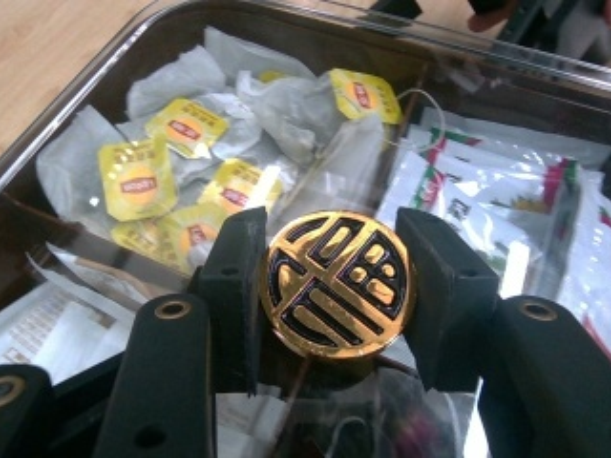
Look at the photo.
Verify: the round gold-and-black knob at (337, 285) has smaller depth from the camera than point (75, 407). Nope.
